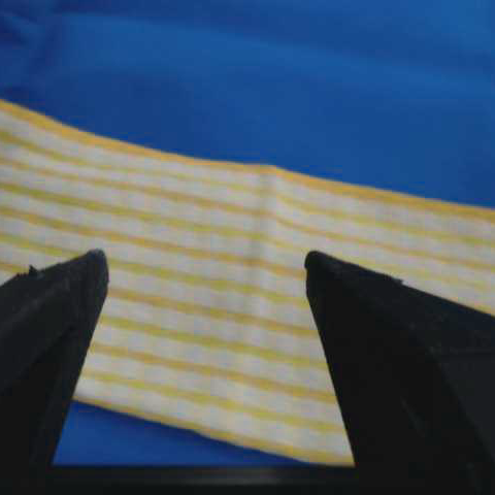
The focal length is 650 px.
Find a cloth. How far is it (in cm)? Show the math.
Pixel: (206, 345)
Edge pixels: (181, 425), (238, 164)
Size in pixels = sqrt((238 - 181)**2 + (425 - 164)**2) = 267 px
Actual size ~ 13.2 cm
Distance = focal length * actual size / size in pixels = 650 * 13.2 / 267 = 32.1 cm
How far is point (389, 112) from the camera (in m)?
0.35
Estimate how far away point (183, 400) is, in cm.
28.4
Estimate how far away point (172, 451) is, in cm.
27.6
